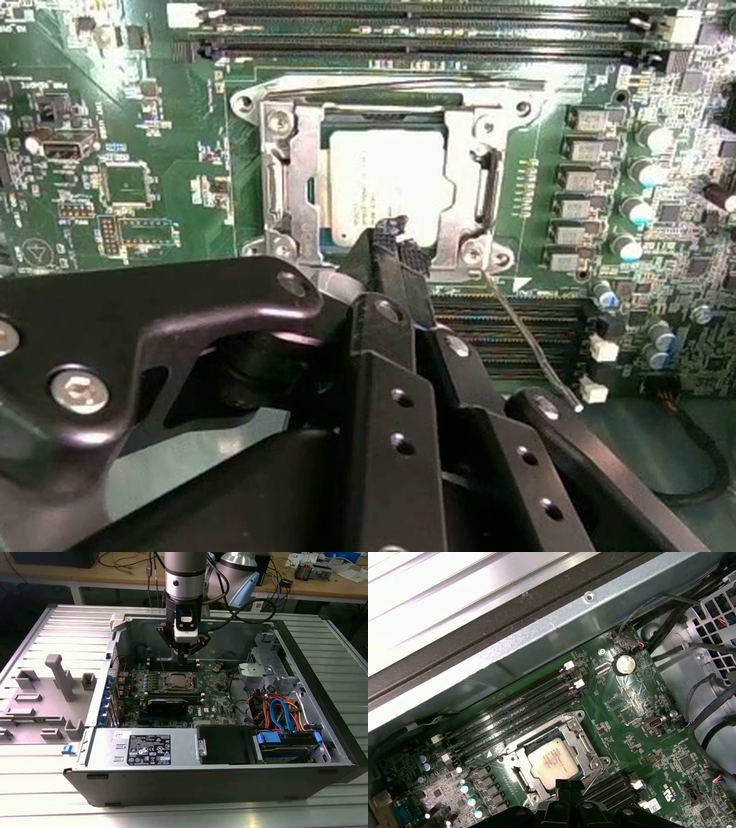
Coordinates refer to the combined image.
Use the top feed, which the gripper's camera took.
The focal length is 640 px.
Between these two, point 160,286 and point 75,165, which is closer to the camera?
point 160,286

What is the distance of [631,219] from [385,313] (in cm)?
13.8

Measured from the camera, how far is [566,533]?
0.273ft

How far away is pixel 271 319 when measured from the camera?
0.106m

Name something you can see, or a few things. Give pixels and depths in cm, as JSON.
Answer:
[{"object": "cpu cover", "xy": [280, 160], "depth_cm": 22.1}, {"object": "locking lever", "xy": [520, 326], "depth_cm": 25.3}]

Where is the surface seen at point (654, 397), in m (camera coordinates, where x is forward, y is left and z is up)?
(0.274, -0.122, -0.052)

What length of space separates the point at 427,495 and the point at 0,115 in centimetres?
21.0

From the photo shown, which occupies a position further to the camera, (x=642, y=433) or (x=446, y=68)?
(x=642, y=433)

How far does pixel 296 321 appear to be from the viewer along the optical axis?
0.110m

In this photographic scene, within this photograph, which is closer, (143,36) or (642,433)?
(143,36)

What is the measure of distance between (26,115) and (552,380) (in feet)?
0.725

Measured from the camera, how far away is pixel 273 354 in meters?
0.109

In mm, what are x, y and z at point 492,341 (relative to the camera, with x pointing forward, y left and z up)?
(259, -50, -26)

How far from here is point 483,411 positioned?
105 millimetres

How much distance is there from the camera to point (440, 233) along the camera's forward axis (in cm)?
23.0

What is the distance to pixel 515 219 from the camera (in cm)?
23.6

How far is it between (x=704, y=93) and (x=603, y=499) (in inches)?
6.52

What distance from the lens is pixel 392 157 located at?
216 millimetres
